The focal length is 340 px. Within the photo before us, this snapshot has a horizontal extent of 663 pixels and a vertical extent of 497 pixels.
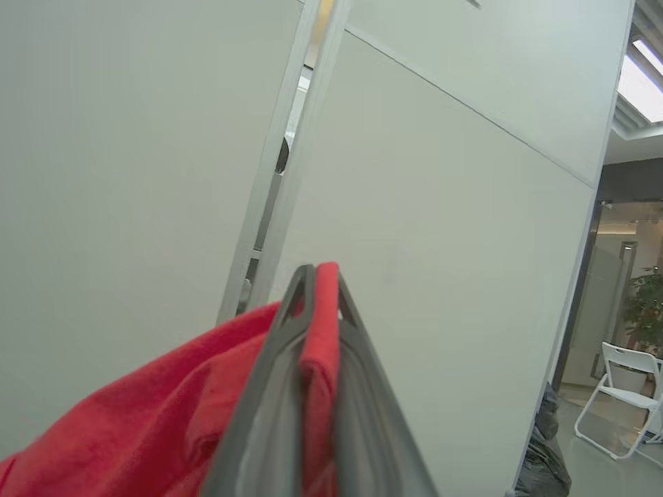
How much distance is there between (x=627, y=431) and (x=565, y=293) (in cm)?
297.1

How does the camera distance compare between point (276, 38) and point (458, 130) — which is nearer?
point (276, 38)

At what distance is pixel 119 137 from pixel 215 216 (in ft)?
0.647

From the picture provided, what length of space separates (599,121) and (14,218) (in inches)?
60.89

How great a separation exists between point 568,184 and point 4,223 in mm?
1377

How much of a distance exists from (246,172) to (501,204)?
70.0 cm

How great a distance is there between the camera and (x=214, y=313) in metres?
0.620

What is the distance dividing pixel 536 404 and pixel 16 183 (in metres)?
1.434

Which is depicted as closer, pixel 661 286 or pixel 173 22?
pixel 173 22

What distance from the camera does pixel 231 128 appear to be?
596 mm

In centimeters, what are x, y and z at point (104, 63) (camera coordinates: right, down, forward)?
(-34.8, -28.5, 48.5)

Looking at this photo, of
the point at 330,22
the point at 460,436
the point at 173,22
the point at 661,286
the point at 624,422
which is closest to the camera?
the point at 173,22

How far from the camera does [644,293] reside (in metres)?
3.525

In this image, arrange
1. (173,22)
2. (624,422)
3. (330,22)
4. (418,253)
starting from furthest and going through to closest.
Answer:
(624,422) > (418,253) > (330,22) > (173,22)

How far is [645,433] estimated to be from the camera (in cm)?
282.0

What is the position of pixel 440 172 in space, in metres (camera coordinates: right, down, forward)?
(0.261, -0.182, 0.836)

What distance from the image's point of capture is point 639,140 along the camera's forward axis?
349.9cm

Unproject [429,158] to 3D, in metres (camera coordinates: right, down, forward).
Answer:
(0.230, -0.213, 0.817)

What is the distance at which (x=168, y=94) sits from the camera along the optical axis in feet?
1.763

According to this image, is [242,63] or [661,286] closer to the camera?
[242,63]

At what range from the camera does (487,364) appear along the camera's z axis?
985 mm

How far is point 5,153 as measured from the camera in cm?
44.1

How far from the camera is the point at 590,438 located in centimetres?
267.7
